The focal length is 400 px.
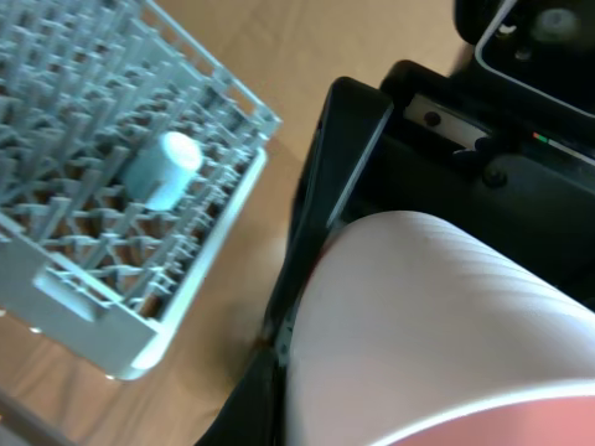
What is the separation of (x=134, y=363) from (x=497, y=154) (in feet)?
1.19

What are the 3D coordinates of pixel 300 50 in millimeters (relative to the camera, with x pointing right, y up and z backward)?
(6, 338, -787)

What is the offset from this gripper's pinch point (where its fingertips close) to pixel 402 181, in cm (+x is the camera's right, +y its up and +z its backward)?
(4.4, 5.0, -6.3)

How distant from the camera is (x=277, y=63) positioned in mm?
808

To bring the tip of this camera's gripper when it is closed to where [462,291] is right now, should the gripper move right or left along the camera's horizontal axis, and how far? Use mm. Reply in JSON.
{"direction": "right", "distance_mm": 31}

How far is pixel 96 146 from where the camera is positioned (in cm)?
51.2

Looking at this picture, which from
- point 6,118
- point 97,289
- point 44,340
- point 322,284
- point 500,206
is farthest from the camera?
point 6,118

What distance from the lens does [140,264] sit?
18.62 inches

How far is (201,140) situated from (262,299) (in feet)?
0.91

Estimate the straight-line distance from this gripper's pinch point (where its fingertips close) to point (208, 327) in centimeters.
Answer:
43.6

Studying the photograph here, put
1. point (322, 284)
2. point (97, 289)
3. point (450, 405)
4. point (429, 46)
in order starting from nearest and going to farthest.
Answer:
1. point (450, 405)
2. point (322, 284)
3. point (97, 289)
4. point (429, 46)

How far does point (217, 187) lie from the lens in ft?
2.06

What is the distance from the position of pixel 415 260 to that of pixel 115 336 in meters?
0.34

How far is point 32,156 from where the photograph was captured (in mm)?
438

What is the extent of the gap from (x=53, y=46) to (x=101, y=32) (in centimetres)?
10.0

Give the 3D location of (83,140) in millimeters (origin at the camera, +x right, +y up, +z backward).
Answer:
(-271, 105, -501)

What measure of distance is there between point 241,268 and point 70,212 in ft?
0.82

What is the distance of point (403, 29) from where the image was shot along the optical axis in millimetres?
739

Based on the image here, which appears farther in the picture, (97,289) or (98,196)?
(98,196)

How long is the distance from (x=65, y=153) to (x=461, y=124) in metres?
0.47

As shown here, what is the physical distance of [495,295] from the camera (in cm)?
6.6

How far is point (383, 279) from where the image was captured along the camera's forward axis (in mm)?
82

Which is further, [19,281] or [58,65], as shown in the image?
[58,65]

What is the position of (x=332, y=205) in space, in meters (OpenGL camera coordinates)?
(0.010, 0.005, -0.116)

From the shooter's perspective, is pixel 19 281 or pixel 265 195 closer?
pixel 19 281

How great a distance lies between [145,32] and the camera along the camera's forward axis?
2.137ft

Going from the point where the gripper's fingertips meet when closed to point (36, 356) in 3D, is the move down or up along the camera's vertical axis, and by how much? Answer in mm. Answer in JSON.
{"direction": "down", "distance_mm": 87}
